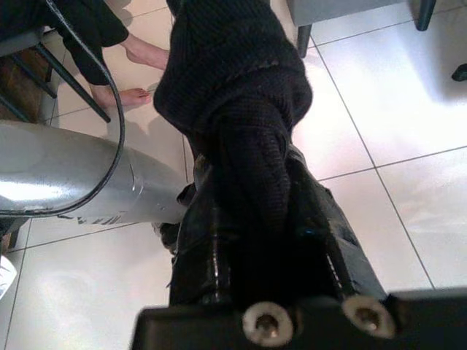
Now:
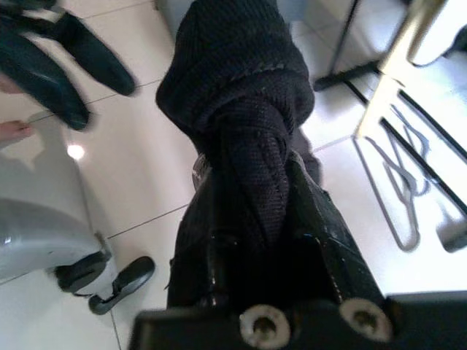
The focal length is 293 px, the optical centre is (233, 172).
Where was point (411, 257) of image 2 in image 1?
out of view
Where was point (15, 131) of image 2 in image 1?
[136, 98]
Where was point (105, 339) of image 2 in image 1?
hidden
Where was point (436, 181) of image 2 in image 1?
out of view
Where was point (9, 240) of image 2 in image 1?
[136, 188]
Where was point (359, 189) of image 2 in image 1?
out of view
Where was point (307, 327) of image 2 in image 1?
on the gripper
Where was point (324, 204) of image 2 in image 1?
on the gripper
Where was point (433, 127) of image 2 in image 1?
out of view
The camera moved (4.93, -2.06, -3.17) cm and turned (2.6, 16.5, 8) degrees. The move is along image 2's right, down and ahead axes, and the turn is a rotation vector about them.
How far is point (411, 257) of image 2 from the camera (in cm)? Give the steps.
Same point in image 1: out of view, so can't triangulate
Depth ≈ 81.2 cm
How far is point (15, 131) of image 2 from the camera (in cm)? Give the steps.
Same point in image 1: (136, 98)
Lens distortion: small
Without the rotation = (136, 98) rotated by (-2.6, -16.5, -8) degrees = (21, 124)
Parallax in y = 124 - 131 = -7 px, too small to triangulate
Depth ≈ 100.8 cm
